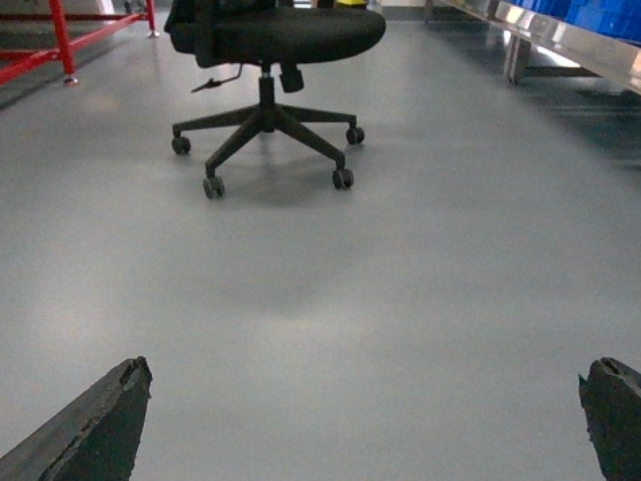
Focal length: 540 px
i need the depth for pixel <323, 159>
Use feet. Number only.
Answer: 5.8
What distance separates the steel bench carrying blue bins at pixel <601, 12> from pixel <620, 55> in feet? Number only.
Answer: 0.7
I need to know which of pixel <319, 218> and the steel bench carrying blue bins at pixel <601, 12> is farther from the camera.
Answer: steel bench carrying blue bins at pixel <601, 12>
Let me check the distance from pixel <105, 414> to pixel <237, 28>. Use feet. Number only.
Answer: 4.6
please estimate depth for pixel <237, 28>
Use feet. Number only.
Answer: 4.5
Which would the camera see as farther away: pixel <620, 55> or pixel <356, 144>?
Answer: pixel <356, 144>
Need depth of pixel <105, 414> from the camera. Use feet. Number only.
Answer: 0.3
